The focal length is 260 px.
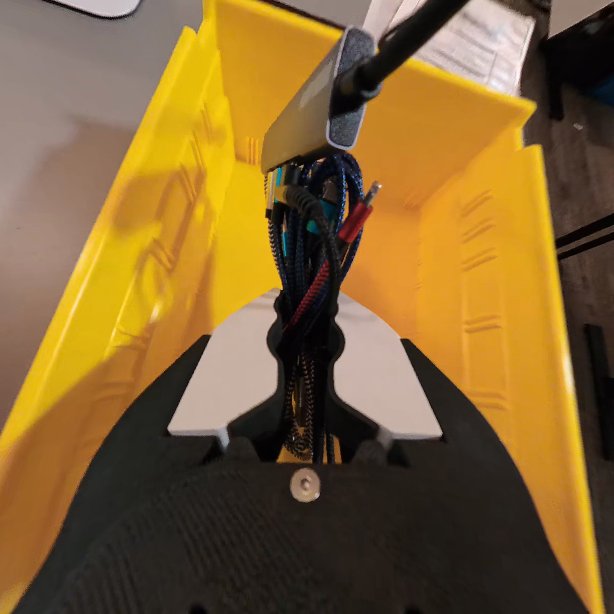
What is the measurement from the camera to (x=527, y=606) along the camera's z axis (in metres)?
0.038

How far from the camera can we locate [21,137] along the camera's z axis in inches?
7.97

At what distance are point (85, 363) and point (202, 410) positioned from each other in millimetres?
66

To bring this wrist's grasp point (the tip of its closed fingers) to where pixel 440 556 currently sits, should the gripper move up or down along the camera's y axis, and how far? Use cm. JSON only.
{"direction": "down", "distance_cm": 4.8}

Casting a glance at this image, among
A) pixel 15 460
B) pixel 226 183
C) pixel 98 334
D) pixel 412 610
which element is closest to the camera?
pixel 412 610

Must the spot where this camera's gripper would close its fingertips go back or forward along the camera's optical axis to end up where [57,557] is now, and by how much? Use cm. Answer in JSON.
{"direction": "back", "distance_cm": 10.2}

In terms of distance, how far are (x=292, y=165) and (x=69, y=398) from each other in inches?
4.70

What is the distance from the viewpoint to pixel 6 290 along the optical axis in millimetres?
175

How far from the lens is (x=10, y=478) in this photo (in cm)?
7.9

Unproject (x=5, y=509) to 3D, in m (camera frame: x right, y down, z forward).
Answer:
(-0.093, 0.062, 0.079)

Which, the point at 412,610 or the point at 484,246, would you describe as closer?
the point at 412,610

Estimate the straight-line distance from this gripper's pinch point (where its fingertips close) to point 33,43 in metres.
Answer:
0.335

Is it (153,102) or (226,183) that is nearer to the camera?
(153,102)

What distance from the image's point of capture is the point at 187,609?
37 mm

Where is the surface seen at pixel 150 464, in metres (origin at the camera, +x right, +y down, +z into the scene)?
(-0.035, 0.035, 0.057)

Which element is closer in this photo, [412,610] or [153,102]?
[412,610]

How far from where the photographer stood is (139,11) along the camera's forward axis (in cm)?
25.5

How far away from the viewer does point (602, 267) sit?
1326 mm

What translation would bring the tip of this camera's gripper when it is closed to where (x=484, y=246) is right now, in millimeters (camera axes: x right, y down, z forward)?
(122, -34, 31)

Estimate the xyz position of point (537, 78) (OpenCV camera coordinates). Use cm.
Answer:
(145.9, -144.7, 163.3)

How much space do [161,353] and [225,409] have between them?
0.111m

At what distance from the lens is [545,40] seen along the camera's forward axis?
1.645 m

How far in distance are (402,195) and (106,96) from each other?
277 mm

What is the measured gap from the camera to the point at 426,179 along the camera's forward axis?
223mm

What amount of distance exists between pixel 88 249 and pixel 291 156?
82mm

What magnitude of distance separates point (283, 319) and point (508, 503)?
95 mm

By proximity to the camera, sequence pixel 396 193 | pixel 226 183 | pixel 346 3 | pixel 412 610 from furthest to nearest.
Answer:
pixel 346 3
pixel 396 193
pixel 226 183
pixel 412 610
